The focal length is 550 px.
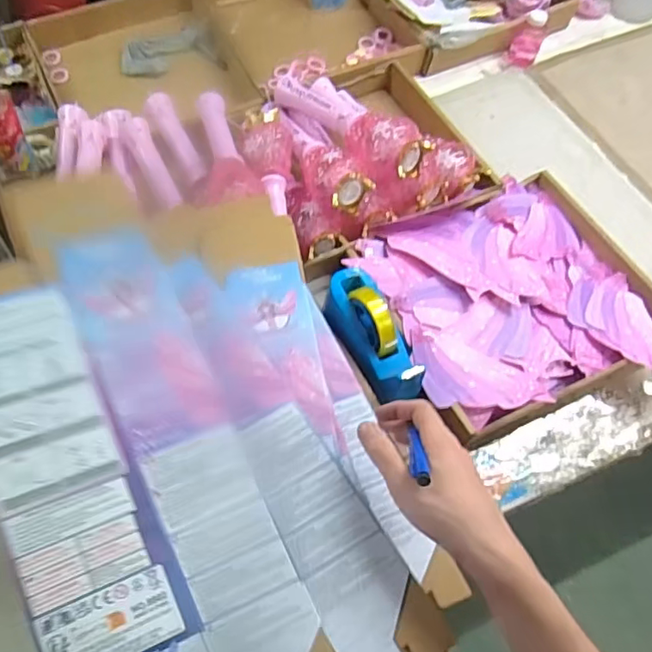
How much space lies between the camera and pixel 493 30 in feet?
4.098

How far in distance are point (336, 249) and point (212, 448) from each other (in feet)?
1.719

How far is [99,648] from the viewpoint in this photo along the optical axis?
1.136 ft

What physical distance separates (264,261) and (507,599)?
38.4cm

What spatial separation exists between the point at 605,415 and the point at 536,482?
0.520 feet

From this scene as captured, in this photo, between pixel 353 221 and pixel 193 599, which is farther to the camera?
pixel 353 221

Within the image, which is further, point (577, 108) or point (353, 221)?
point (577, 108)

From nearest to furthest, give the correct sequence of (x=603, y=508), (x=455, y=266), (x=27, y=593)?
1. (x=27, y=593)
2. (x=455, y=266)
3. (x=603, y=508)

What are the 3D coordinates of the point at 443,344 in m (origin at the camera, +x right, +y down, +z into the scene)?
(0.162, 0.031, 0.808)

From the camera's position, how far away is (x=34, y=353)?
1.373 ft

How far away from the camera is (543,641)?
1.162 ft

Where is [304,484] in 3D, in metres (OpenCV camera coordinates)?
(-0.018, 0.130, 0.438)

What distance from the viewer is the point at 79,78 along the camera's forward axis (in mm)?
1169

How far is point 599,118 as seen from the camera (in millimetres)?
1244

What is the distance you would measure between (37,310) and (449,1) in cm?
119.6

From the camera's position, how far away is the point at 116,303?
0.460 m

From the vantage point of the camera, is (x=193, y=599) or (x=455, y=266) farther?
(x=455, y=266)

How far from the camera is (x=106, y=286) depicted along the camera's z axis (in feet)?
1.520

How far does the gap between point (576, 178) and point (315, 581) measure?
982 millimetres

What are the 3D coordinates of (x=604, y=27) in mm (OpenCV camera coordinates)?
(617, -663, 1422)

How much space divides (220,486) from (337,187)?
577mm

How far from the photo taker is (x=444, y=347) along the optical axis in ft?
2.643

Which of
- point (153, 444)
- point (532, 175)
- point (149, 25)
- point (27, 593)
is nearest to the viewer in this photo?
point (27, 593)
